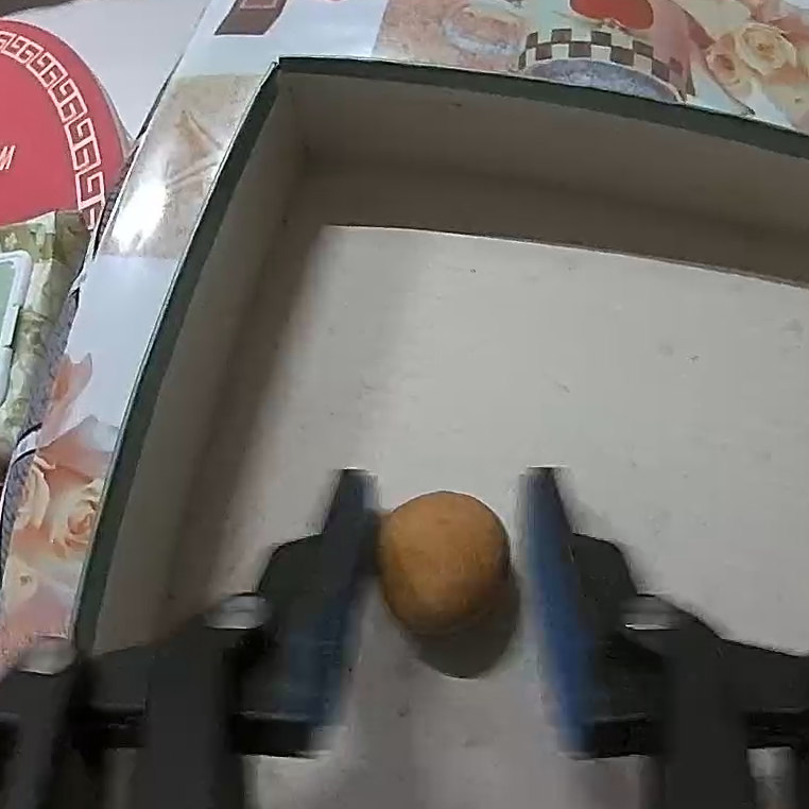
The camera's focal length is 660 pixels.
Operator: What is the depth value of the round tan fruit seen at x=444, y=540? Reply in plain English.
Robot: The distance from the camera to the round tan fruit seen at x=444, y=540 is 10.7 centimetres.
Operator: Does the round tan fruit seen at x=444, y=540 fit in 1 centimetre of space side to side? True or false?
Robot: False.
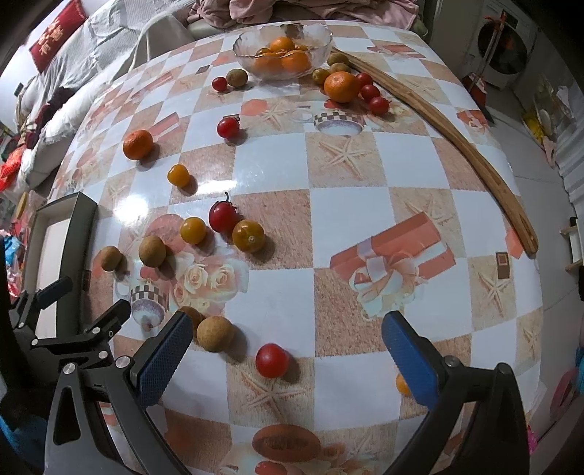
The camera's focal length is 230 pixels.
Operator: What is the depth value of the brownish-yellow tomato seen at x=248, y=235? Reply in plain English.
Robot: The distance from the camera to the brownish-yellow tomato seen at x=248, y=235 is 15.3 centimetres.
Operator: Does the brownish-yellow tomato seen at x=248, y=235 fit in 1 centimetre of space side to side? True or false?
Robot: False.
